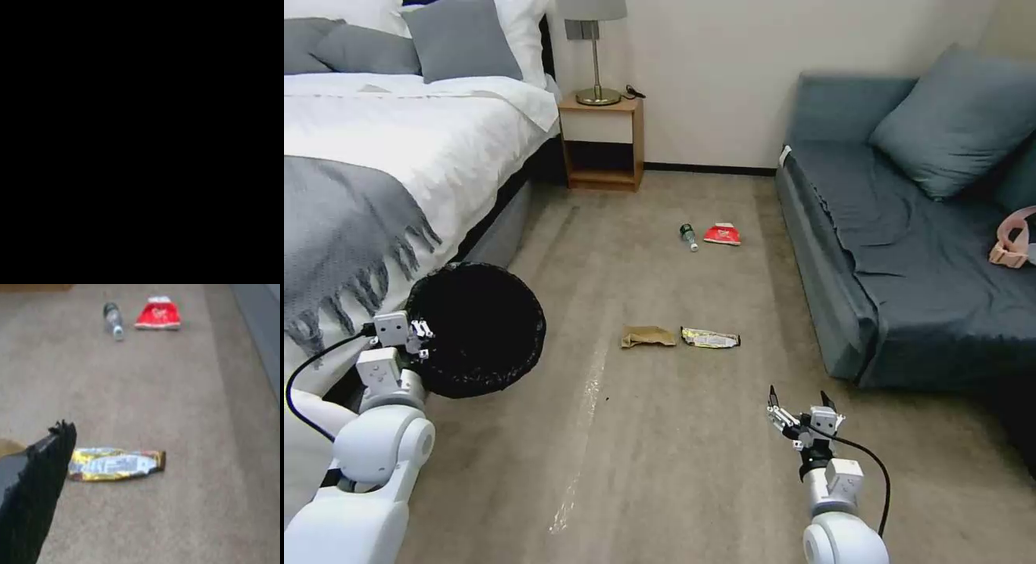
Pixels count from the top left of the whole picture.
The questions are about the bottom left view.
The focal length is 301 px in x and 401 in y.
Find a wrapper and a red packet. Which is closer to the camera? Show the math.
Wrapper: pixel (115, 464), depth ≈ 56.7 cm
Red packet: pixel (159, 314), depth ≈ 106.0 cm
Comparison: 56.7 < 106.0
Answer: wrapper
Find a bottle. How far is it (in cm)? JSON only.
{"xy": [113, 320], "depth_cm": 101.6}
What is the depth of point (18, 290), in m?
1.448
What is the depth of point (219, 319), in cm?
112.6
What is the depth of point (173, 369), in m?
0.853
